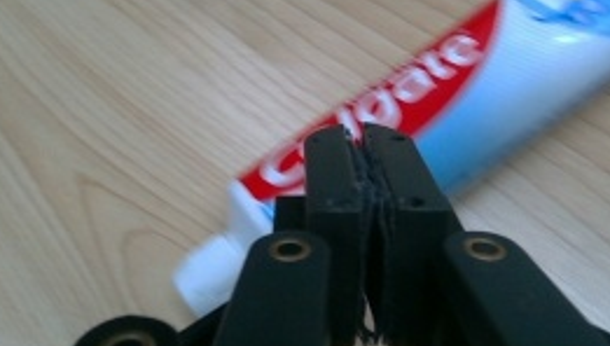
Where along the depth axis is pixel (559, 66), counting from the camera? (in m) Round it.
0.14 metres
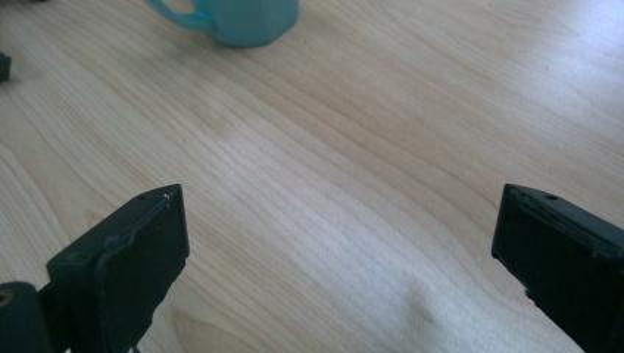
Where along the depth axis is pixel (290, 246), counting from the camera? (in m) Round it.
0.15 metres
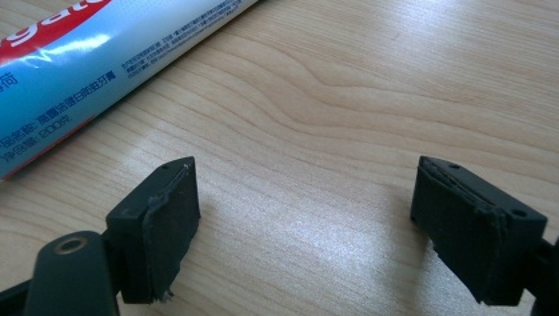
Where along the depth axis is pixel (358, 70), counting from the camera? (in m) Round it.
0.14 metres
